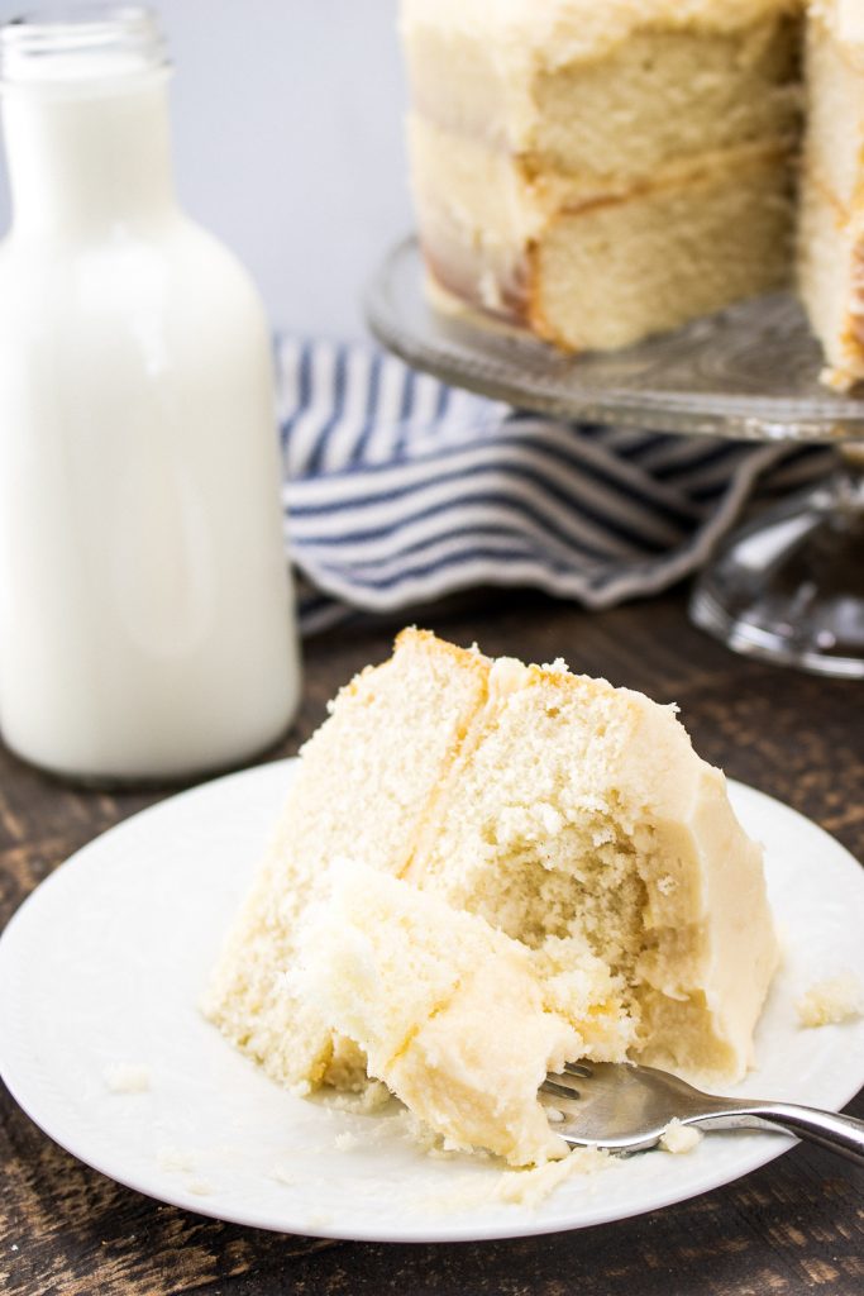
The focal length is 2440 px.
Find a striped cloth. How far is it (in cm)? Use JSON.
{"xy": [491, 490], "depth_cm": 75.4}
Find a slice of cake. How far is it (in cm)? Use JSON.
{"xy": [495, 899], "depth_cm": 49.3}
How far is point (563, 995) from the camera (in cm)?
48.1
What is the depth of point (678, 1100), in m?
0.470
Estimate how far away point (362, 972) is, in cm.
46.6
